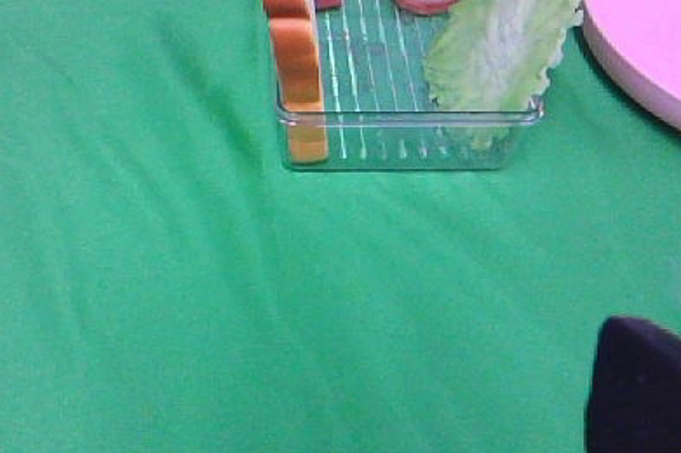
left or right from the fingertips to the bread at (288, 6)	right
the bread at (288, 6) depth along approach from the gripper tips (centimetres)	27
